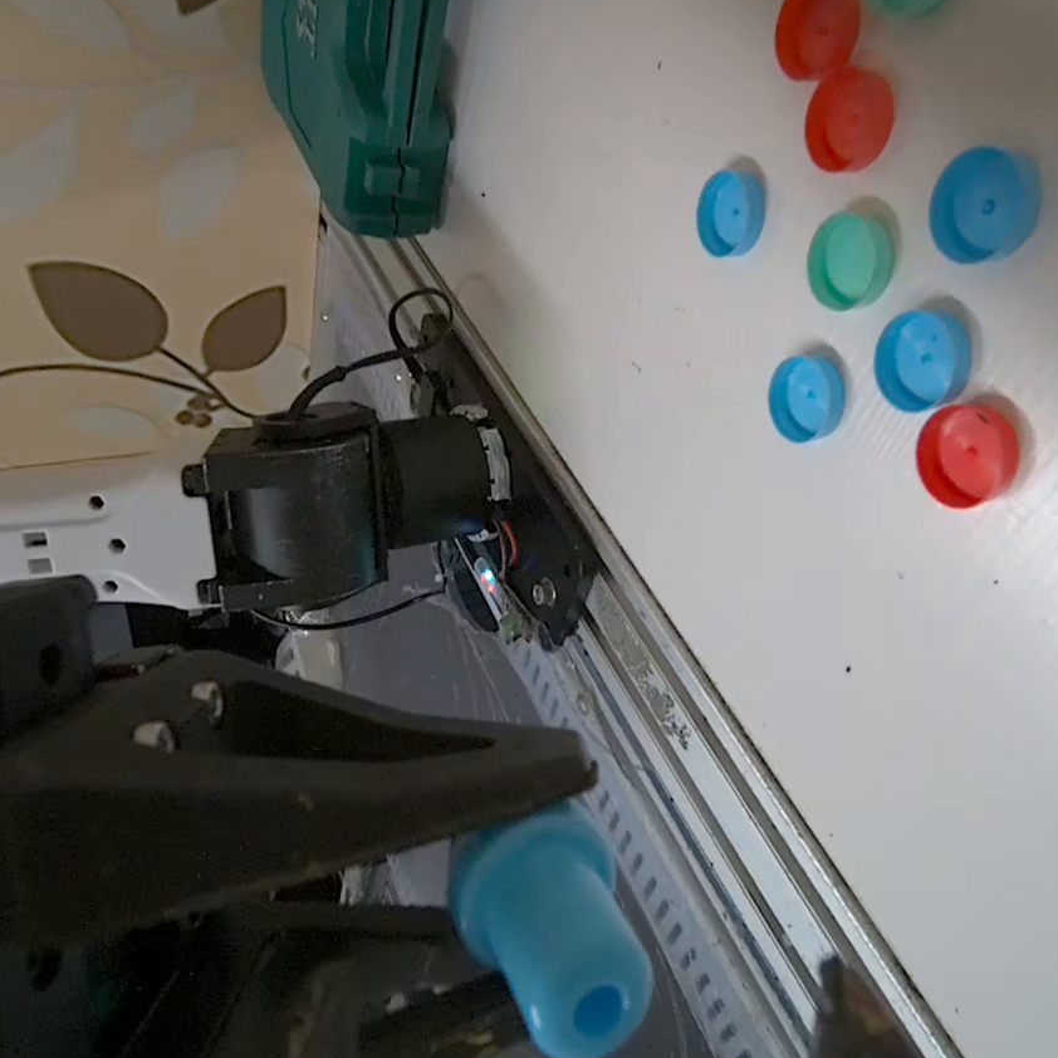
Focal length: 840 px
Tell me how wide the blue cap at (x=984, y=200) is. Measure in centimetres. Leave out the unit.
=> 2.6
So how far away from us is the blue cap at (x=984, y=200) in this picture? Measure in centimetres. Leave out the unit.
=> 20.9
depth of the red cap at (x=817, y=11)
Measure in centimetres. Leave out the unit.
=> 23.8
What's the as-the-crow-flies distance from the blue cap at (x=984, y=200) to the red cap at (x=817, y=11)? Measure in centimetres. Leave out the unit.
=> 7.5
